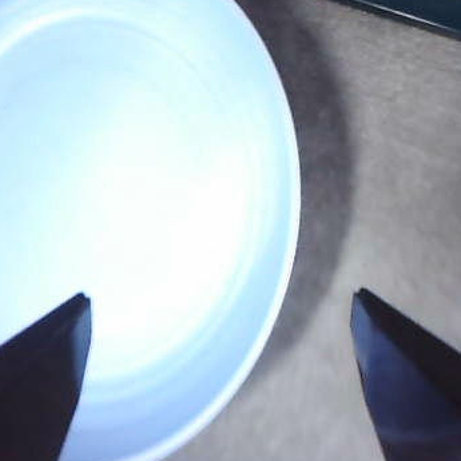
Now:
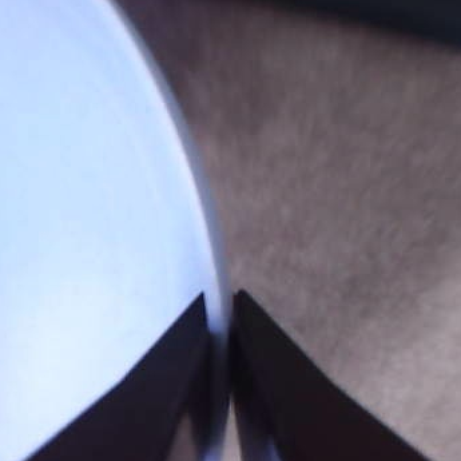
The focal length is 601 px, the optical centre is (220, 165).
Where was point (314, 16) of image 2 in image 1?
[370, 8]
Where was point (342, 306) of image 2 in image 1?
hidden
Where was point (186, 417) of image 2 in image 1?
on the gripper
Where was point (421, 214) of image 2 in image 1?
out of view
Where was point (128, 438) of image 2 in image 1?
on the gripper
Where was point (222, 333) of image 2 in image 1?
on the gripper
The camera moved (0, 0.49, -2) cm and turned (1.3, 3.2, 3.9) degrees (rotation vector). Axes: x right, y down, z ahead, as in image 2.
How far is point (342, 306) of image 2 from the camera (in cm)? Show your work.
Match in image 1: hidden, so can't triangulate
Depth by eye ≈ 22.1 cm
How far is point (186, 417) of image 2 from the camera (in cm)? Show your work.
Match in image 1: it moves with the camera, so can't triangulate
Depth by eye ≈ 8.3 cm
